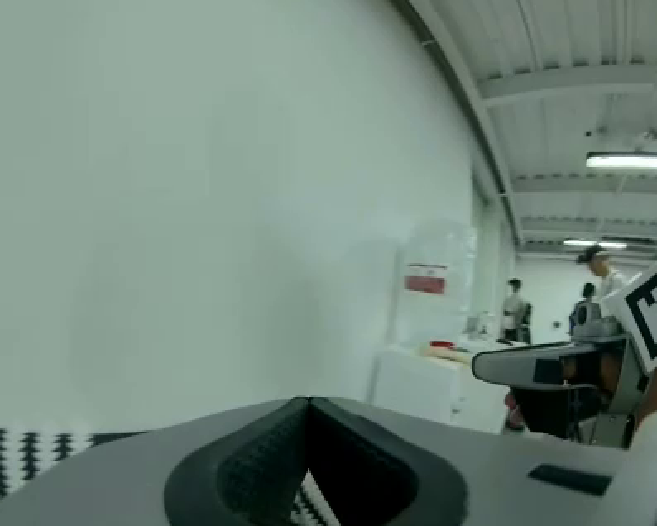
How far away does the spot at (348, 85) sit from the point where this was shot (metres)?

0.794 metres

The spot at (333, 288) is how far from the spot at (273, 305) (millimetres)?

217 millimetres

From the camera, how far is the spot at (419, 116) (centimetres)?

120.6 centimetres

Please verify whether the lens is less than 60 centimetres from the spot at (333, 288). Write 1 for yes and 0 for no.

0

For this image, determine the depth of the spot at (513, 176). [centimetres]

282.3 centimetres

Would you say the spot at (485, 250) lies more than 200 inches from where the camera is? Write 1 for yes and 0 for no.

0

